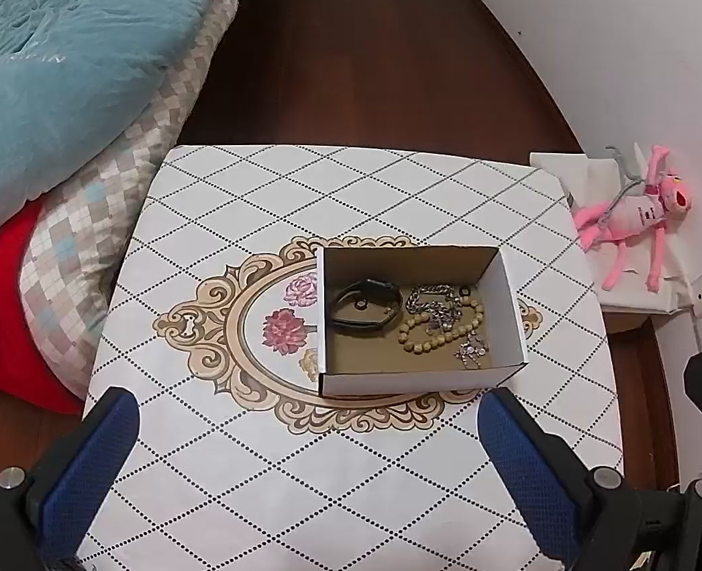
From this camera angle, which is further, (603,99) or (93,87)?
(603,99)

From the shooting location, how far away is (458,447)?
35.4 centimetres

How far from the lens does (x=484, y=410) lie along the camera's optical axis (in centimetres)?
11.0

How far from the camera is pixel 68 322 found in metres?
0.378

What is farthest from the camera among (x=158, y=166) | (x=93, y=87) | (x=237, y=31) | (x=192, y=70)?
(x=237, y=31)

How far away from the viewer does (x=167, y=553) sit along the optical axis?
280 mm

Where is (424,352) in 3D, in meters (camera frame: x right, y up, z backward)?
(0.072, -0.065, -0.396)

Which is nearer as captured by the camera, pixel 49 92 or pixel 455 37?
pixel 49 92

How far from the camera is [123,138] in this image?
0.493 metres

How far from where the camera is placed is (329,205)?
1.561ft

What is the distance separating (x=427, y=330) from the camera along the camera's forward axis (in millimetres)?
405

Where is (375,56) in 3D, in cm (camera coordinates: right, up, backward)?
(11.4, 88.6, -142.4)

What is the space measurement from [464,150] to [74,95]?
1.083m

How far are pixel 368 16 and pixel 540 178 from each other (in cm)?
154.9

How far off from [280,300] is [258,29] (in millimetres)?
1587

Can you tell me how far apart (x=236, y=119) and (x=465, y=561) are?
125.8cm

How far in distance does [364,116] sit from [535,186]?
33.00 inches

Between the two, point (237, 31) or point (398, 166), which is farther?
point (237, 31)

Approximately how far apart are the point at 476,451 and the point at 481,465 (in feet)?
0.048

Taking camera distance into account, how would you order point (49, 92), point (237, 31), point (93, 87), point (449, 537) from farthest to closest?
point (237, 31)
point (93, 87)
point (49, 92)
point (449, 537)

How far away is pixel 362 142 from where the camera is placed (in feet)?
3.834

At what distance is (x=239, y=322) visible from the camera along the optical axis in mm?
397

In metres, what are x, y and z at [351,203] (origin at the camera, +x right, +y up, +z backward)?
(0.001, 0.096, -0.479)
